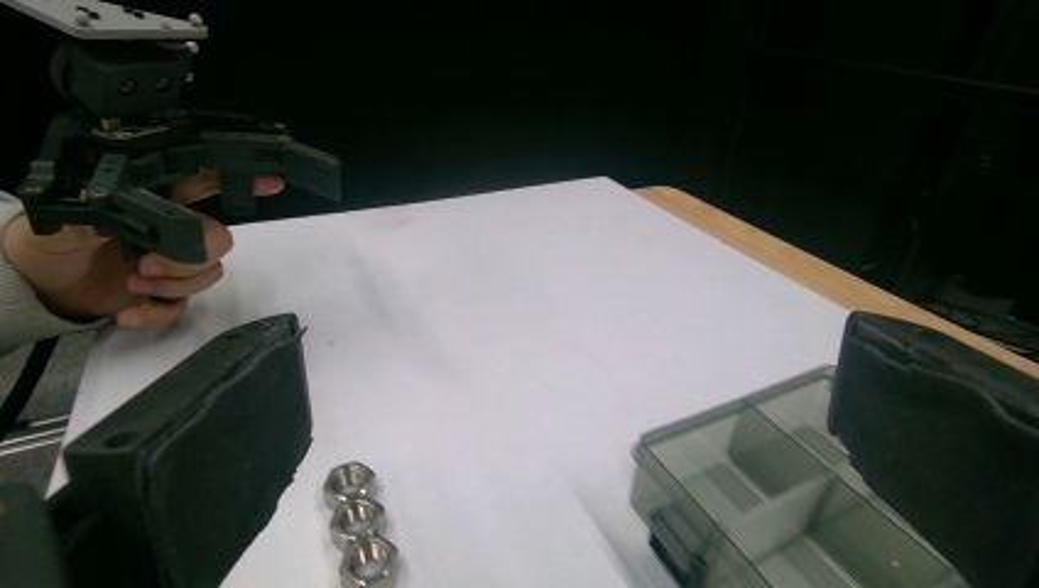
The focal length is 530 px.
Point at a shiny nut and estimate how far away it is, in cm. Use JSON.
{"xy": [358, 518], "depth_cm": 22.9}
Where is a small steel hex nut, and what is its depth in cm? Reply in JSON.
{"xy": [351, 476], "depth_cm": 24.6}
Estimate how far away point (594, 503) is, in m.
0.249
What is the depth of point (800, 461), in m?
0.231
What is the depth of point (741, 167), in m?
1.429
